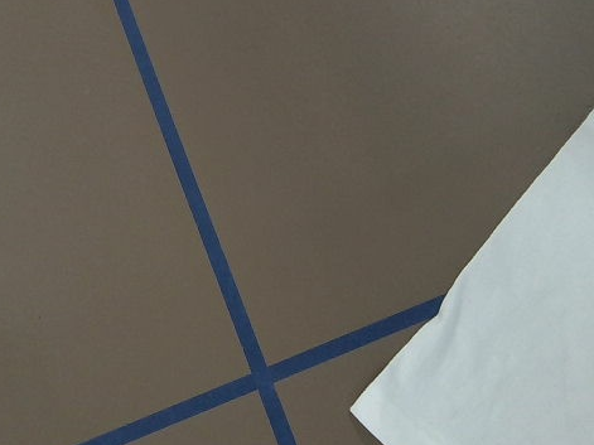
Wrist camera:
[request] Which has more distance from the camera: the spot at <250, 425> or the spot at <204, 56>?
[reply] It's the spot at <204, 56>.
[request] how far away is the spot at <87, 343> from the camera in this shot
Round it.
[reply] Roughly 35 cm.
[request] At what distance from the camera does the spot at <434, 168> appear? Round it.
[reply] The spot at <434, 168> sits about 37 cm away.
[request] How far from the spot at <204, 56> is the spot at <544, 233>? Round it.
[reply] Close to 24 cm.
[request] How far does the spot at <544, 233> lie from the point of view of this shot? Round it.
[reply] It's about 36 cm away.
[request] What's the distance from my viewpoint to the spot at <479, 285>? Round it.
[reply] Looks like 35 cm.
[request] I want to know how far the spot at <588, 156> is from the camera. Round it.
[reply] Estimated at 37 cm.
